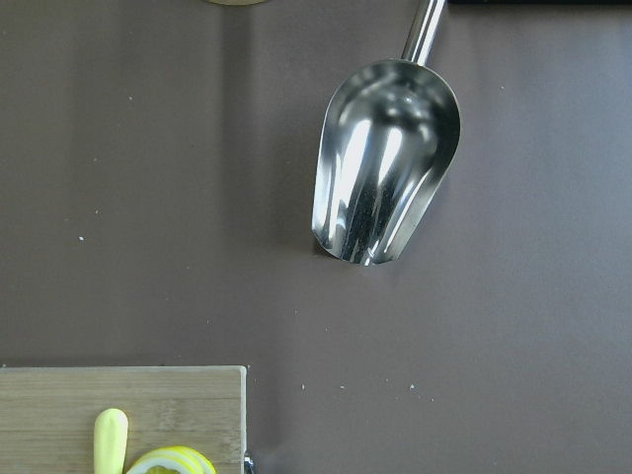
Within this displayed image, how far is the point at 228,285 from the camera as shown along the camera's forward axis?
13.76 inches

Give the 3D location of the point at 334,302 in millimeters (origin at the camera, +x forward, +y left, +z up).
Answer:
(347, -13, -51)

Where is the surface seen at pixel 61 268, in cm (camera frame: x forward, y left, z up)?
(35.3, 19.8, -2.5)

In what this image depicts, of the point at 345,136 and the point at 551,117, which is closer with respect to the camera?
the point at 345,136

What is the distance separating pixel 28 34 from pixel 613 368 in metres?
0.533

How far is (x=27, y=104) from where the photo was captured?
1.213 ft

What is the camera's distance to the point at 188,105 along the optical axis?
1.207 feet

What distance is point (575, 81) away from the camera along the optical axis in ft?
1.196

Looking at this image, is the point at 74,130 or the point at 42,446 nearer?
the point at 42,446

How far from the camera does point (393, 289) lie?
0.347 m

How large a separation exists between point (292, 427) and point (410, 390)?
0.297 ft

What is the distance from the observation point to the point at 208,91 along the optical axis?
0.369m

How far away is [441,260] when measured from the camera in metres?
0.349

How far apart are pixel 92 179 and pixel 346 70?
0.723ft

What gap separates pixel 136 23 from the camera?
14.84 inches

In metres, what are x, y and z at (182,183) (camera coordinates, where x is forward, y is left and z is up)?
(0.360, 0.106, 0.041)

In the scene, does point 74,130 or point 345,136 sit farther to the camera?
point 74,130

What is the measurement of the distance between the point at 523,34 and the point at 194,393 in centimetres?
37.9

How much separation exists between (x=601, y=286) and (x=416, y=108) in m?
0.195

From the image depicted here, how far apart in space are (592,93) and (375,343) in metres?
0.263

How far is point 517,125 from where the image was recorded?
1.184ft
